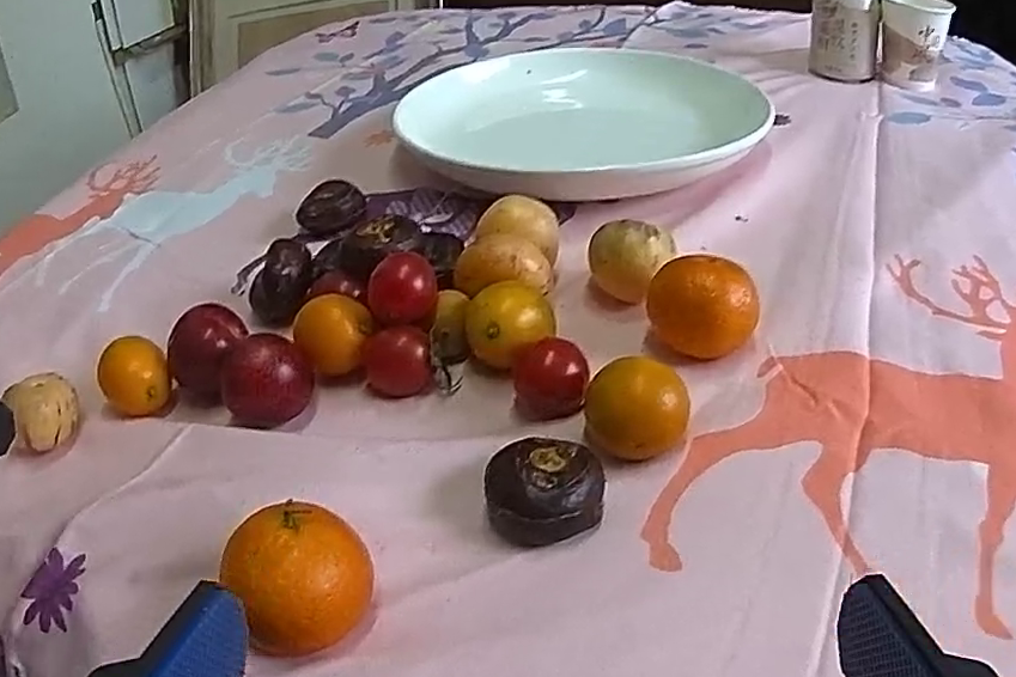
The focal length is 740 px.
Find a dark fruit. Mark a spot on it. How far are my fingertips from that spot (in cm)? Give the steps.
Where the fingertips would meet: pixel (553, 582), depth ≈ 12.9 cm
Dark fruit: pixel (546, 492), depth ≈ 23.1 cm
Forward = object depth - fingertip depth = 23.1 - 12.9 = 10.2 cm
Right of the fingertips ≈ -0.1 cm
Down from the fingertips ≈ -0.1 cm
Total distance = √(forward² + right² + down²) = √(10.2² + (-0.1)² + (-0.1)²) = 10.2 cm
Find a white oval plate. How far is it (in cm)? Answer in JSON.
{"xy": [585, 121], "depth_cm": 51.5}
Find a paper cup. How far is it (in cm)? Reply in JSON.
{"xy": [917, 40], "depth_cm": 54.6}
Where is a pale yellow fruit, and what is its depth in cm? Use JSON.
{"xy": [43, 410], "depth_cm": 27.5}
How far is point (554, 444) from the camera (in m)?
0.25
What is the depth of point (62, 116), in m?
1.25
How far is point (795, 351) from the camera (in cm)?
30.5
